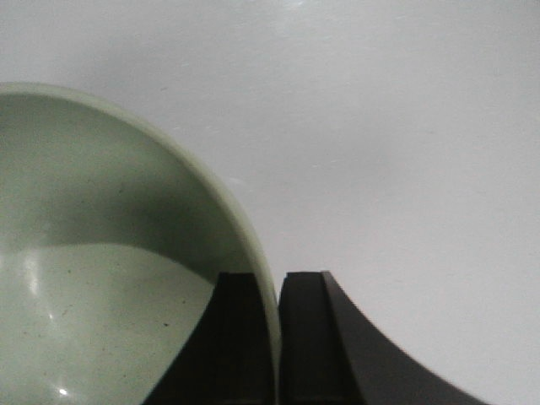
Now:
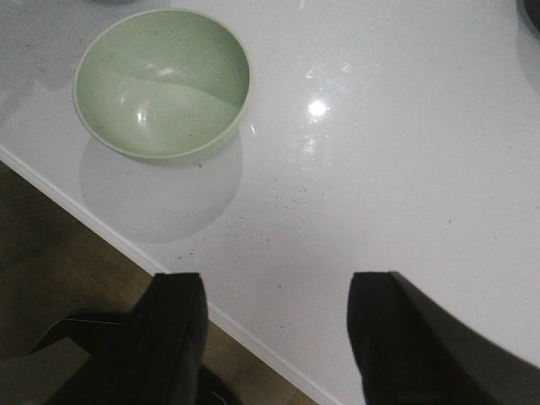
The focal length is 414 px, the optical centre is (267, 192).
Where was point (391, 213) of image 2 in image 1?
out of view
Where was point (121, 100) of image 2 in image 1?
out of view
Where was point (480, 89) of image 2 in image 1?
[520, 172]
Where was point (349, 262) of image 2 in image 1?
out of view
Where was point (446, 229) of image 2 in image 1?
out of view
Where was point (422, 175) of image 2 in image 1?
[432, 349]
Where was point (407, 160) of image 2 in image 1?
[406, 326]
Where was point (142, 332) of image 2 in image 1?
on the gripper
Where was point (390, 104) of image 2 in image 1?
[372, 227]
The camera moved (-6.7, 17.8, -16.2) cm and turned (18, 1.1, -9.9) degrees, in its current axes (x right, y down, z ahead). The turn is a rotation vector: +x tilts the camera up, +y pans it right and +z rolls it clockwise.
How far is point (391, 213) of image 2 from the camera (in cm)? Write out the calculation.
Same point in image 1: out of view, so can't triangulate
Depth ≈ 33.9 cm
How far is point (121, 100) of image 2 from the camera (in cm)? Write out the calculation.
Same point in image 1: out of view, so can't triangulate
Depth ≈ 34.8 cm
